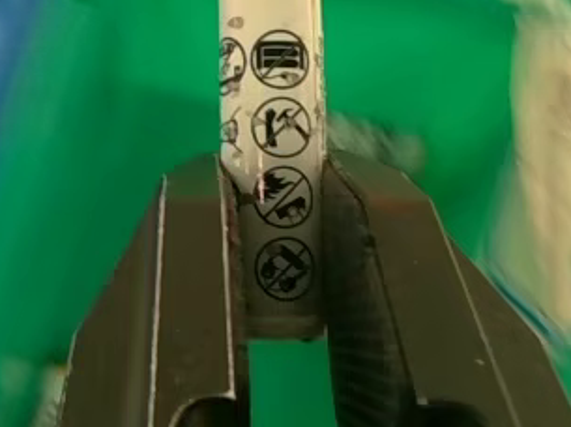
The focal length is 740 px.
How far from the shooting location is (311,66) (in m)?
0.090

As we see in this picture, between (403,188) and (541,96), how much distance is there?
4.08 inches

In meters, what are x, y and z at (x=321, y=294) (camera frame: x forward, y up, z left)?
(0.086, -0.009, -0.004)

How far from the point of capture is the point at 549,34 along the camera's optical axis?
0.578ft

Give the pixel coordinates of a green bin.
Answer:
[135,62]

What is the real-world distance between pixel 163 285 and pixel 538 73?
0.133 meters

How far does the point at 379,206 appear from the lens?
7.7 cm

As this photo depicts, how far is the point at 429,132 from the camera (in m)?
0.212

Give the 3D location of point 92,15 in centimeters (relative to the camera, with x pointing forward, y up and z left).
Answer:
(16.5, 4.6, 4.5)

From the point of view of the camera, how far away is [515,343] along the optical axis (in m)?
0.066

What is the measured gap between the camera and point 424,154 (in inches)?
8.43

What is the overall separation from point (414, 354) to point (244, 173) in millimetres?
33

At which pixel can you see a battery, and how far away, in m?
(270, 88), 0.088 m

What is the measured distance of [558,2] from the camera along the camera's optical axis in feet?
0.581

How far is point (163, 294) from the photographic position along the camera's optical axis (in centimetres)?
6.4
